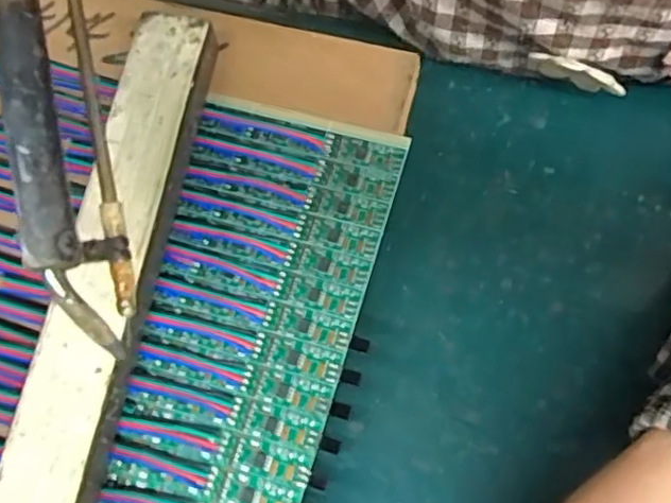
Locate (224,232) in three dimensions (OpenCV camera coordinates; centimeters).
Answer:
(-4.2, -0.7, 24.3)

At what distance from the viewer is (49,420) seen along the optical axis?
7.86 inches

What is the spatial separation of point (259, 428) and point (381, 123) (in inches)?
5.00

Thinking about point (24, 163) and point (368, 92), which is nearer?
point (24, 163)

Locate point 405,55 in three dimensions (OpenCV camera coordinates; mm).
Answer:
(29, -81, 265)

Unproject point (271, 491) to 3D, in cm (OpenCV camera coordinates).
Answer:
(-2.1, 8.0, 20.9)

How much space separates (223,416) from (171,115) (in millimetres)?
111

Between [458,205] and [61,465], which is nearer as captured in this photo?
[61,465]

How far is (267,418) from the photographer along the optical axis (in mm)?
218

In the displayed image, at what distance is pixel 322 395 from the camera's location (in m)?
0.22

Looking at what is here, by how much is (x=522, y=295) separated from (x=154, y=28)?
0.18 metres

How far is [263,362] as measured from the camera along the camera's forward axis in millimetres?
225

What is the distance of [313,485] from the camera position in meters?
0.21

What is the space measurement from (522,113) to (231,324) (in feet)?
0.53

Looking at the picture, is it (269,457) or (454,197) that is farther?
(454,197)

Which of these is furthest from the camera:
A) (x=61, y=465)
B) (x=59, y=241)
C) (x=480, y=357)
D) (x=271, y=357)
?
(x=480, y=357)

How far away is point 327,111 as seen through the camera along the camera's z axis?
0.26 m

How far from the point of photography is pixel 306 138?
25.6 centimetres

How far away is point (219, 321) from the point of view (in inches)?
9.12

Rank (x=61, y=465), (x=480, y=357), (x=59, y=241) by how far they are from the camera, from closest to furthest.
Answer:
(x=59, y=241)
(x=61, y=465)
(x=480, y=357)

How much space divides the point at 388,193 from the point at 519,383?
93mm

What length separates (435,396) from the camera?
25.5cm

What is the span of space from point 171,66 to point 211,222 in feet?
0.20
